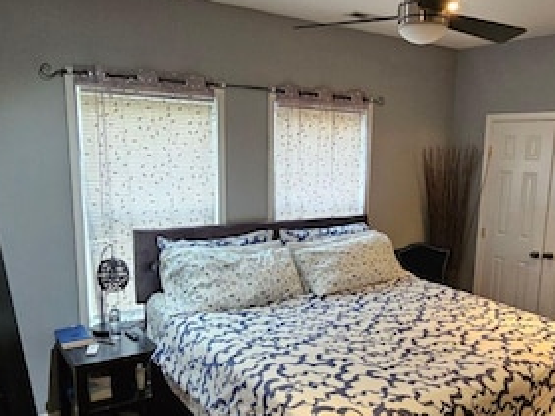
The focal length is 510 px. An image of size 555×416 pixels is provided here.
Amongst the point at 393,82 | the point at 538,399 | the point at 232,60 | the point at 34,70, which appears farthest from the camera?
the point at 393,82

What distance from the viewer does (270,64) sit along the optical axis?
3.59m

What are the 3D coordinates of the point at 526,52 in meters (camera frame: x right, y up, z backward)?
(1.95, 1.20, -3.90)

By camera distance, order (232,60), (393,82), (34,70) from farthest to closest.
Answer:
(393,82) → (232,60) → (34,70)

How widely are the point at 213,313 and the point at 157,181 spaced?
36.8 inches

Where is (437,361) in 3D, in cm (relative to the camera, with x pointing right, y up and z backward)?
(71, -68, -216)

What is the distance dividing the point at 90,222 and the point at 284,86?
5.10 ft

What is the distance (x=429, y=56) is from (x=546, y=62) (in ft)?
3.11

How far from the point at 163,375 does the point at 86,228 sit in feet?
3.13

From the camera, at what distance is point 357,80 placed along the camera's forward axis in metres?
3.99

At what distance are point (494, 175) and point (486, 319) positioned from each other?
73.8 inches

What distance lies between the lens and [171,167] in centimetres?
330

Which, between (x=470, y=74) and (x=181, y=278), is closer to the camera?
(x=181, y=278)

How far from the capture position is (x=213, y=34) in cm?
336

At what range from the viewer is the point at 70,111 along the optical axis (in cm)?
297

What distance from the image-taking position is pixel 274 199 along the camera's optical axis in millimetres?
3680

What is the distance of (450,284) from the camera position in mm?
4533

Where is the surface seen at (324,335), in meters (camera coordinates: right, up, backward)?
(0.24, -0.64, -2.50)

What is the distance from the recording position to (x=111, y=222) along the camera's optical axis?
3.16 meters

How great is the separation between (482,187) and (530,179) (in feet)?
1.46

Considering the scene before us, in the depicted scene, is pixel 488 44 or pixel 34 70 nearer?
pixel 34 70

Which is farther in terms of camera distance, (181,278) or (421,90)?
(421,90)

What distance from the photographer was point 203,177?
3405 mm
